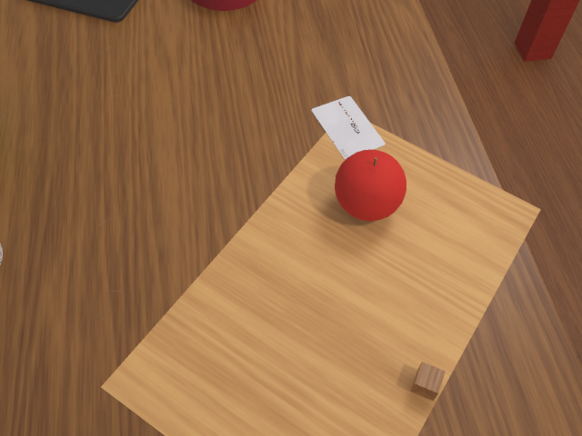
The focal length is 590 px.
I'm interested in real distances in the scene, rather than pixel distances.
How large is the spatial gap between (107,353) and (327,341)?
19.9 cm

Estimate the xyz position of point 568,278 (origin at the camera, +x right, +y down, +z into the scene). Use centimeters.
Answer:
(69.3, 15.1, 143.5)

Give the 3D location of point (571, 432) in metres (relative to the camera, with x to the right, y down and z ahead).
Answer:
(0.243, 0.186, 0.499)

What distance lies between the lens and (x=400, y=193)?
0.577 m

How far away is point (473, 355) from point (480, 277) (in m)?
0.083

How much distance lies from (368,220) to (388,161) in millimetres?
63

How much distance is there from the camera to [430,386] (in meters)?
0.499

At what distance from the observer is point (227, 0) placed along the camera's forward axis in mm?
790

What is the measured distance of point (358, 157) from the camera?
0.582 m

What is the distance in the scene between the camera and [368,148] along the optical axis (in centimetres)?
67.0

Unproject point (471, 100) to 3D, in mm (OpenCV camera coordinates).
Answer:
(551, -359, 1768)

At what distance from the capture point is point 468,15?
1.987 meters

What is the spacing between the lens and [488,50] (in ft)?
6.208

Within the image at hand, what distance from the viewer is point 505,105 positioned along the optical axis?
1757 millimetres

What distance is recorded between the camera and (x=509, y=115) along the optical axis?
1735mm
